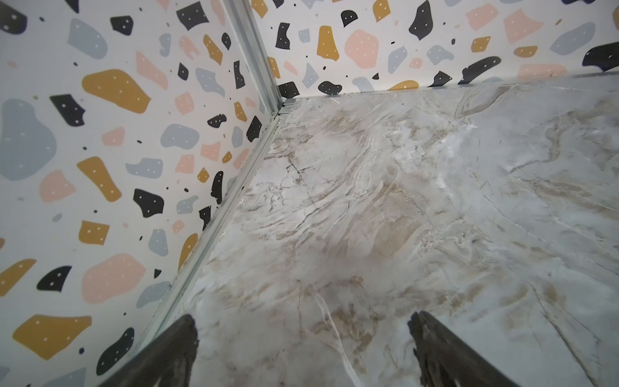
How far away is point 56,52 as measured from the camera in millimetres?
208

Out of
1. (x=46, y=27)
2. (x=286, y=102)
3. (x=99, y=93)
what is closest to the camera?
(x=46, y=27)

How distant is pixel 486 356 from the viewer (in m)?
0.159

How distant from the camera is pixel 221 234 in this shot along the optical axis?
0.293 m

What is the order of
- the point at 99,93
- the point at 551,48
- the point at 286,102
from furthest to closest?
1. the point at 286,102
2. the point at 551,48
3. the point at 99,93

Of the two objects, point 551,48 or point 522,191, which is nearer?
point 522,191

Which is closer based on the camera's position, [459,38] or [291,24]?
[459,38]

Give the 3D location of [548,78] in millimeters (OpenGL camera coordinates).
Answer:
(345, 165, -310)

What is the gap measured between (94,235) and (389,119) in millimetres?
414

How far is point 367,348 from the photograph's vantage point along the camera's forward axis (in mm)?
181

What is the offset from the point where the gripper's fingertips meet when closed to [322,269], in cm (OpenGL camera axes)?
(1.7, -1.6, -13.4)

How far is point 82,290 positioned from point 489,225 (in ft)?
1.424

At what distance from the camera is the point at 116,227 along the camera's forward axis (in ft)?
0.865

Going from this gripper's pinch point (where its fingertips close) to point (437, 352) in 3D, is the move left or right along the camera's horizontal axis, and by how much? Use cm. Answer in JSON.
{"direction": "right", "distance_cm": 4.6}

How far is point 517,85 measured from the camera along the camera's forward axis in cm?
31.5

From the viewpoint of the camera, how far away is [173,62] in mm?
305

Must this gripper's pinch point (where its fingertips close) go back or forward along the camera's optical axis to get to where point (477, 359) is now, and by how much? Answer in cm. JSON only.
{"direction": "back", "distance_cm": 2.8}

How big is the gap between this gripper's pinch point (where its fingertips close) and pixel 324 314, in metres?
0.120

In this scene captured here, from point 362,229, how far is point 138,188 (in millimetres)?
287

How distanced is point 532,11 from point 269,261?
0.457 meters

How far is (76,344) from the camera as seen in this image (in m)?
0.239

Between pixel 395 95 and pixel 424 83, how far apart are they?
0.214 feet

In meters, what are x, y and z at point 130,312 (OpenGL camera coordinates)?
(-0.231, -0.135, -0.284)

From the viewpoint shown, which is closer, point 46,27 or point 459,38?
point 46,27

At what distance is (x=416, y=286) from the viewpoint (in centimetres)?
19.8

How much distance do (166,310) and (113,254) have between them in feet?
0.293

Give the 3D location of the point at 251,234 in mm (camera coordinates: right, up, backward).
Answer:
(-71, -39, -280)
